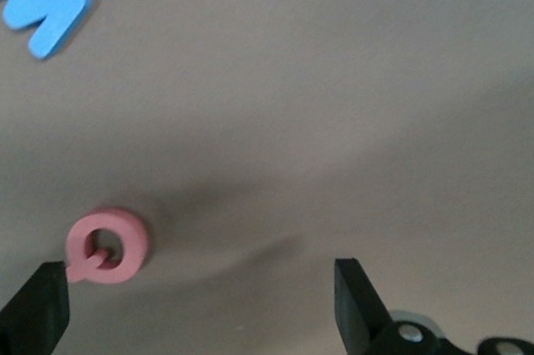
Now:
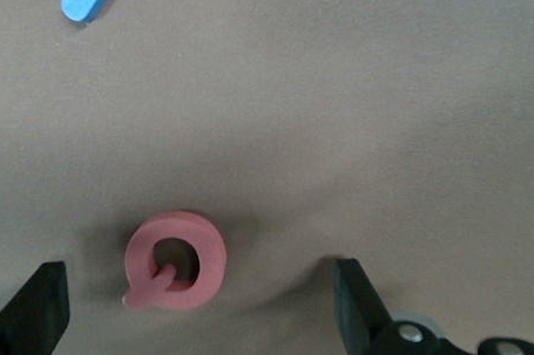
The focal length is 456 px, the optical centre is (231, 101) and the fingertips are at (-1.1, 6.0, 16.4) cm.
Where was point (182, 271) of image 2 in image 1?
[113, 254]
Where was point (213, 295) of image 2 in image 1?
[133, 274]
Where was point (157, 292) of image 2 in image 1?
[91, 269]
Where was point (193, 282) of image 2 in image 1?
[119, 263]
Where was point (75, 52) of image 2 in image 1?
[39, 78]
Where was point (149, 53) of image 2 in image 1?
[98, 83]
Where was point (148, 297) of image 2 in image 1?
[83, 272]
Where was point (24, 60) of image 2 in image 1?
out of view
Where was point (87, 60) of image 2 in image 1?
[48, 84]
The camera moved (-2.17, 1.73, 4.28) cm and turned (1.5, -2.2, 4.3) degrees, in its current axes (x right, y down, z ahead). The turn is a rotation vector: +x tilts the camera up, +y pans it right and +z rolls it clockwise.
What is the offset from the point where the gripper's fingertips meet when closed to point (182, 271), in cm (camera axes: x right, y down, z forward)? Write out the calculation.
Match in image 1: (113, 254)
Lens distortion: small
Corrected for the turn = (113, 254) rotated by (-1.5, 2.2, -4.3) degrees = (143, 274)
Parallax in x = 143 - 182 = -39 px
Pixels from centre = 143 - 231 = -88 px
Depth = (focal length * move right - pixels from centre * move ahead) / parallax = (456 * (-2.17) - (-88) * 4.28) / (-39) = (-989.52 - (-376.64)) / (-39) = -612.88 / (-39) = 15.7 cm
Right of the camera = (x - centre x) * depth / focal length = (182 - 231) * 15.7 / 456 = -1.7 cm
Down from the camera = (y - centre y) * depth / focal length = (271 - 101) * 15.7 / 456 = 5.9 cm
From the fingertips = (right, down, depth) - fingertips = (-1.7, 5.9, 15.7) - (-1.1, 6.0, 16.4) = (-0.6, -0.1, -0.7) cm
Would the fingertips close on that exact spot? yes
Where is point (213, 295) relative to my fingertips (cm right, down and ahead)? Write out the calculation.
Match in image 1: (133, 274)
Lens distortion: small
Corrected for the turn = (133, 274) rotated by (-1.5, 2.2, -4.3) degrees = (164, 293)
Parallax in x = 164 - 213 = -49 px
Pixels from centre = 164 - 231 = -67 px
Depth = (focal length * move right - pixels from centre * move ahead) / parallax = (456 * (-2.17) - (-67) * 4.28) / (-49) = (-989.52 - (-286.76)) / (-49) = -702.76 / (-49) = 14.3 cm
Right of the camera = (x - centre x) * depth / focal length = (213 - 231) * 14.3 / 456 = -0.6 cm
Down from the camera = (y - centre y) * depth / focal length = (295 - 101) * 14.3 / 456 = 6.1 cm
From the fingertips = (right, down, depth) - fingertips = (-0.6, 6.1, 14.3) - (-1.1, 6.0, 16.4) = (0.5, 0.1, -2.1) cm
Would the fingertips close on that exact spot? yes
